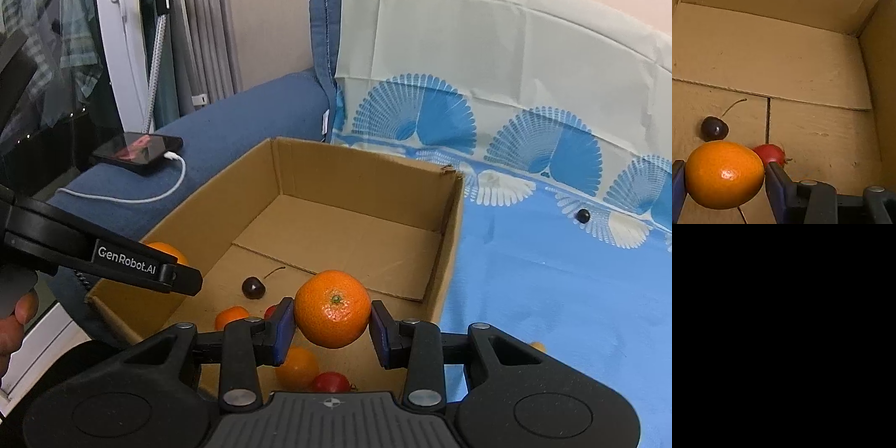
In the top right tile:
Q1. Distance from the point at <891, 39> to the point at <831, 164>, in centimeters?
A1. 16.5 centimeters

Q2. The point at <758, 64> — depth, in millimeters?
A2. 366 millimeters

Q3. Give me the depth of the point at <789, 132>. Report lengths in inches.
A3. 13.1 inches

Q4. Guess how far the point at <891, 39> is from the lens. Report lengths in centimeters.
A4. 35.3 centimeters

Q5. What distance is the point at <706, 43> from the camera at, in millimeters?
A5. 360 millimeters

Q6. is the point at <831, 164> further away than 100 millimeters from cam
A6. yes

